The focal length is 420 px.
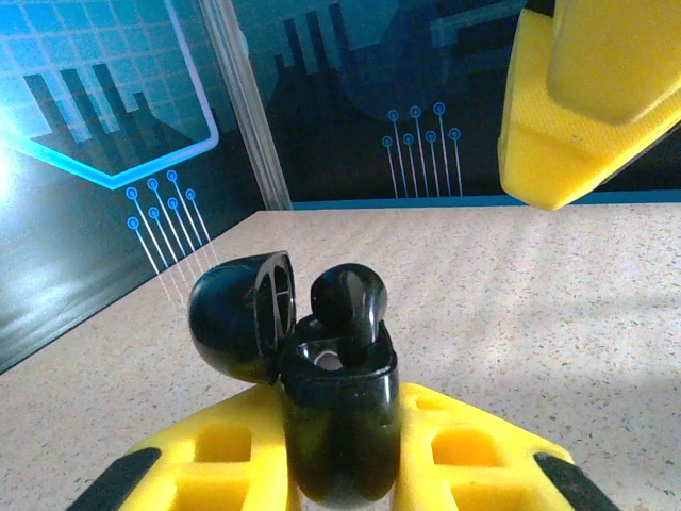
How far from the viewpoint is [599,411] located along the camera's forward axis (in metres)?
0.252

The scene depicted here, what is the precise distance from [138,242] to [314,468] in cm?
61.7

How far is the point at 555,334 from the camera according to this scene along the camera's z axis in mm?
319

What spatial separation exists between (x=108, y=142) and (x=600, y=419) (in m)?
0.627

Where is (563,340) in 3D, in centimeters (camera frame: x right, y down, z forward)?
(16.9, 6.5, 31.2)

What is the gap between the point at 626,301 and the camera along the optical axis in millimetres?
332

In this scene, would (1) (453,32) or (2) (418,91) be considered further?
(2) (418,91)

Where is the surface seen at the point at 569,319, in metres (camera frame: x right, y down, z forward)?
(0.184, 0.052, 0.329)

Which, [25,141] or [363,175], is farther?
[363,175]

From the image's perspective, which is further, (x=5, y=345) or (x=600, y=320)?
(x=5, y=345)

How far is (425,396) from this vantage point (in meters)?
0.078

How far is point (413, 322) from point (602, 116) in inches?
12.60

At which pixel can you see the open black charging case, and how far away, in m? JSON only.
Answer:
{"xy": [335, 427], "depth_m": 0.062}

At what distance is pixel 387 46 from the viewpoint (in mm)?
593

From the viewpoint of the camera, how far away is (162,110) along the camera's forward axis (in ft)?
2.068

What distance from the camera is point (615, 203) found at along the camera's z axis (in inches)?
19.04

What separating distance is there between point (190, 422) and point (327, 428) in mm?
24

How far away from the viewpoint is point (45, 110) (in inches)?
19.73
